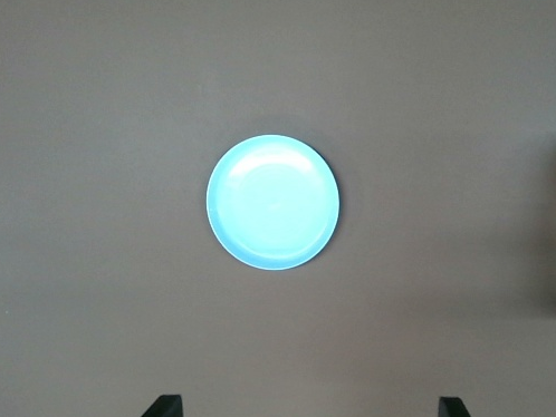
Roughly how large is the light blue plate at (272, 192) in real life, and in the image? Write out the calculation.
True size ≈ 18.4 cm
Edge pixels: (272, 135), (272, 269)
Size in pixels = 269 - 135 = 134 px
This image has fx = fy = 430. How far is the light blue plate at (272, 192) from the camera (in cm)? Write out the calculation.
Distance = focal length · true size / size in pixels = 430 · 18.4 / 134 = 59.0 cm
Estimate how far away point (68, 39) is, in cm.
59.5
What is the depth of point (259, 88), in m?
0.59
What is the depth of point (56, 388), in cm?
68.4
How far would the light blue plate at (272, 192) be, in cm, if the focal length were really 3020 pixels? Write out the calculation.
Distance = focal length · true size / size in pixels = 3020 · 18.4 / 134 = 414.7 cm
